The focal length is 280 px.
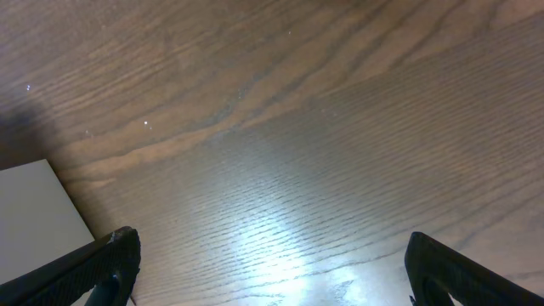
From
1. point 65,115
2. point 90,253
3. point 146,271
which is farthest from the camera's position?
point 146,271

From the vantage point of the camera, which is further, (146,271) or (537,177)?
(146,271)

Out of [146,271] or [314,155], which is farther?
[146,271]

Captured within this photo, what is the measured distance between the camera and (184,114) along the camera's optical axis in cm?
25.8

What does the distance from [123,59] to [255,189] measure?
0.17 m

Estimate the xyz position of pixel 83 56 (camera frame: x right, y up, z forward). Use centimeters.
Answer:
(-17.5, 9.0, 25.8)

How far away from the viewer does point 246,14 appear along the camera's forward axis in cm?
23.3

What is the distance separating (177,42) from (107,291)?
216 mm

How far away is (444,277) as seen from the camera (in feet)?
0.24

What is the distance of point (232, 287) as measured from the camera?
0.960ft

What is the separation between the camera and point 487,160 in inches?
9.29

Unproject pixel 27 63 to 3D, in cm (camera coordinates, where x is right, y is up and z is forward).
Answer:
(-23.5, 8.6, 26.5)

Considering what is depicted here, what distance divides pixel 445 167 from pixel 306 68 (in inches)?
5.93

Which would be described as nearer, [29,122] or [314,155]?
[314,155]

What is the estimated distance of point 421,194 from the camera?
0.25m

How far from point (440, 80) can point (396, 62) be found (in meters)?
0.04

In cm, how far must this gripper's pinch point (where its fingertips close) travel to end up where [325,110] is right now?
17.1

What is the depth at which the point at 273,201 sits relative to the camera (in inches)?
10.49

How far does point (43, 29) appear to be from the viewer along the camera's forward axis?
256 millimetres

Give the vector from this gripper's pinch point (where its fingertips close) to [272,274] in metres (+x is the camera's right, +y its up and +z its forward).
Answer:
(0.003, -0.092, 0.189)

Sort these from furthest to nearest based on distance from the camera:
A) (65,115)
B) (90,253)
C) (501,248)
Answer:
(65,115), (501,248), (90,253)

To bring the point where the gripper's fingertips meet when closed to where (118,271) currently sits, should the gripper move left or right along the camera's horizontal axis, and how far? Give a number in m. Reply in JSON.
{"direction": "left", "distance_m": 0.046}

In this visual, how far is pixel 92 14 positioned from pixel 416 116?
0.994ft

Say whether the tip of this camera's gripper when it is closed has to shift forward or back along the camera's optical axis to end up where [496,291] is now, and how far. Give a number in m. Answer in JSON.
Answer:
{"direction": "back", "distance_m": 0.035}

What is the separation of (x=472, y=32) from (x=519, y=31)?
34 millimetres

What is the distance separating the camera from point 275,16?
0.23 m

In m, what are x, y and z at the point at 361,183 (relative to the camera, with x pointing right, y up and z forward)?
(0.085, -0.029, 0.253)
